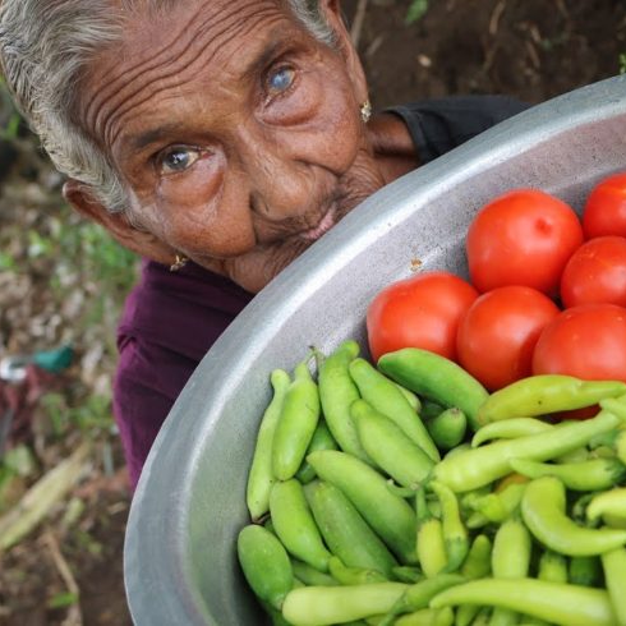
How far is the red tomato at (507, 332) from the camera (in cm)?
95.2
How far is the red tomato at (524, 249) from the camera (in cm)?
98.2
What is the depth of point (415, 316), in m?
0.977
